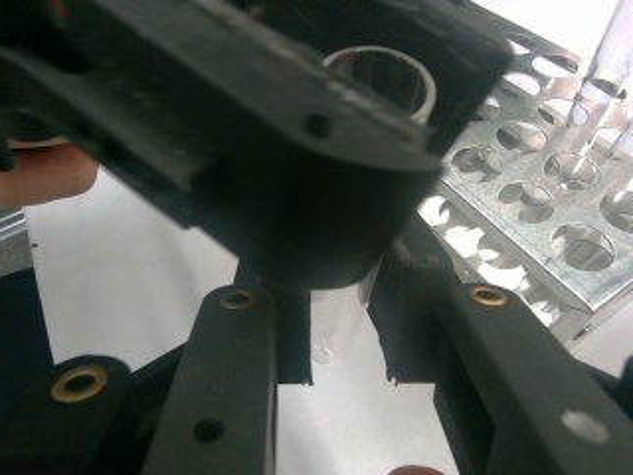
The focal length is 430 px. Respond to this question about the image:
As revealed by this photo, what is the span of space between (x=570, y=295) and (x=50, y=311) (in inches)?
9.44

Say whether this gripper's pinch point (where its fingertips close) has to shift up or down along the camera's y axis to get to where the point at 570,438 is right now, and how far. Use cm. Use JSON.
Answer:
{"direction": "down", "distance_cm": 1.9}

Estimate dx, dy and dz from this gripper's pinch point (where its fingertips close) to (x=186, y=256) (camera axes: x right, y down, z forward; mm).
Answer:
(-79, 4, 127)

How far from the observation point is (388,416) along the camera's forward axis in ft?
0.600

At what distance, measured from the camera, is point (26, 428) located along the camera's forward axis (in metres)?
0.058

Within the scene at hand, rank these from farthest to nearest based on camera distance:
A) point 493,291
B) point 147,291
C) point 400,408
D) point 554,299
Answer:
point 147,291 → point 400,408 → point 554,299 → point 493,291

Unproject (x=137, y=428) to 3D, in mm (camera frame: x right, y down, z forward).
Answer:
(-29, 31, 70)

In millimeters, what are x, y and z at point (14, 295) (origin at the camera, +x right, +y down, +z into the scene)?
(-208, 40, 290)

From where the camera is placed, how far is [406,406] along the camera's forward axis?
0.185m

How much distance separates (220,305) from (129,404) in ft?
0.077

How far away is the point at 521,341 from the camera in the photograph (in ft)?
0.240

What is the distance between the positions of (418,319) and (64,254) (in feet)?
0.752

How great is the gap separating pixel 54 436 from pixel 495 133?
171mm

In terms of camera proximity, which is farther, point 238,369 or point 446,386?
point 446,386

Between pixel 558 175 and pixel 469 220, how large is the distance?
0.118 ft

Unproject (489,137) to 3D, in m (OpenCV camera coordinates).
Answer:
(0.068, -0.040, 0.171)

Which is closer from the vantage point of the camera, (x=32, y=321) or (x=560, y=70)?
(x=560, y=70)

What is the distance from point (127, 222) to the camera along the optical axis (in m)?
0.257

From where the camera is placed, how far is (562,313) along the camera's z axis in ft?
0.453

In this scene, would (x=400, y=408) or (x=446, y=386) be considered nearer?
(x=446, y=386)

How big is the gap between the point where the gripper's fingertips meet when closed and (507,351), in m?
0.050

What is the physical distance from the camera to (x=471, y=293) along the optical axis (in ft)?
0.286

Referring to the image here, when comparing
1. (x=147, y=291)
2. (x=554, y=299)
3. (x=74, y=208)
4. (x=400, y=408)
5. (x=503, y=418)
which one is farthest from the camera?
(x=74, y=208)

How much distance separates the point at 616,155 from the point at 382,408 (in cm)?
13.5

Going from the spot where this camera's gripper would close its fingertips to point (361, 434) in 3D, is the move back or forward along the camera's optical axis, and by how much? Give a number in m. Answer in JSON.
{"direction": "forward", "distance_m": 0.067}

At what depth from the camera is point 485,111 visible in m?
0.180

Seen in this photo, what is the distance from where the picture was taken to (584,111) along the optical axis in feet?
0.574
